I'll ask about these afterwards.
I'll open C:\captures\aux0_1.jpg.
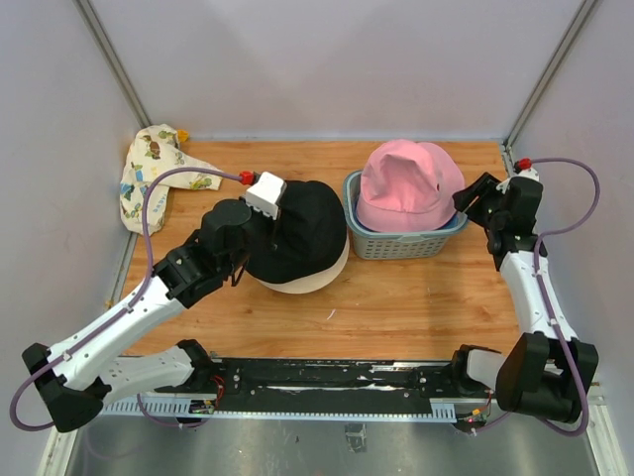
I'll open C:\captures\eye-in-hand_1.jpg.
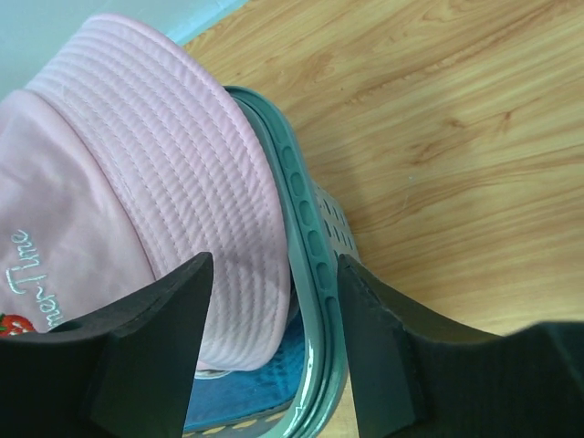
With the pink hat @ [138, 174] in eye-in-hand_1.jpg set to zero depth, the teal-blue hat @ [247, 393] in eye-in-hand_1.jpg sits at 0.029 m.
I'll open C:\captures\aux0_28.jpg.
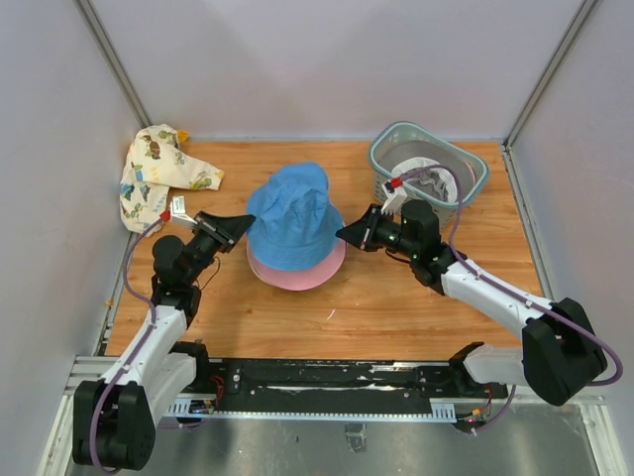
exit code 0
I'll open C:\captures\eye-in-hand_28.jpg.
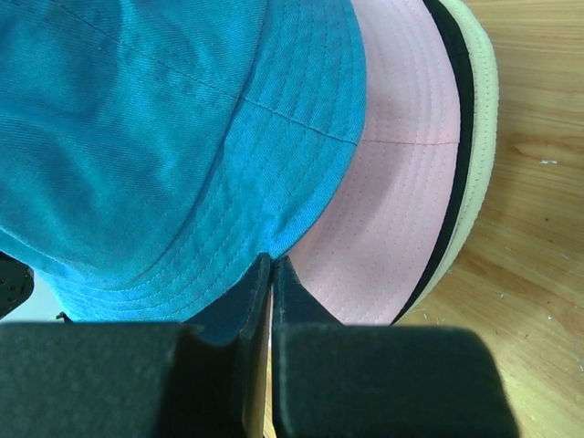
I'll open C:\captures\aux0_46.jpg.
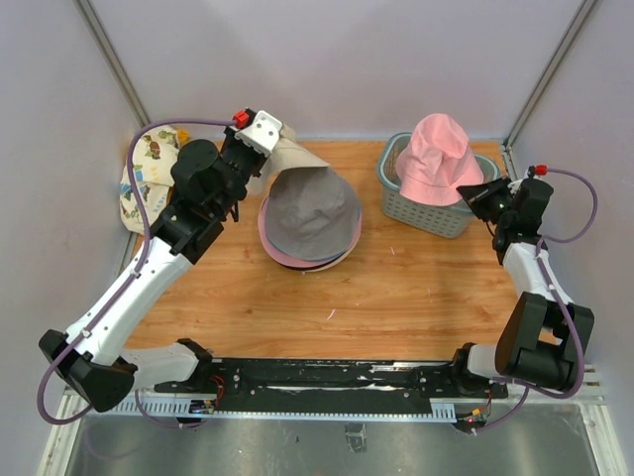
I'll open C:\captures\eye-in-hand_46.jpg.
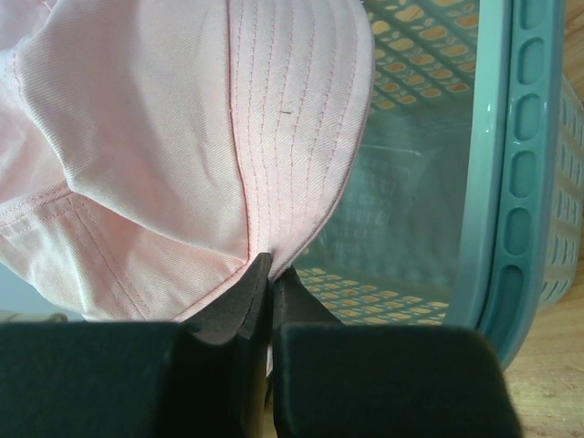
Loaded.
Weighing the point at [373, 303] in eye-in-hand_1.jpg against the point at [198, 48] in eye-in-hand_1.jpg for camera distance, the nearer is the point at [373, 303] in eye-in-hand_1.jpg.
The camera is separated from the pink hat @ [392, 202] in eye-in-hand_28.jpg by 0.174 m.
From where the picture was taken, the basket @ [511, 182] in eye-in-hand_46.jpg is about 0.093 m away.
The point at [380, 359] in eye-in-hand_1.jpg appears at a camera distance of 0.081 m.
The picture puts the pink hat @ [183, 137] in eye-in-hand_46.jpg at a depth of 0.166 m.
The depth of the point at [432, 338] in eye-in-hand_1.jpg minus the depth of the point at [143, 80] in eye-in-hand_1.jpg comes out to -0.107 m.
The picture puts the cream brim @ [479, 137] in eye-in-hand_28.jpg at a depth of 0.175 m.
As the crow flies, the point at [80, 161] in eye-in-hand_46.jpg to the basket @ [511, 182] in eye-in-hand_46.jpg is 0.167 m.
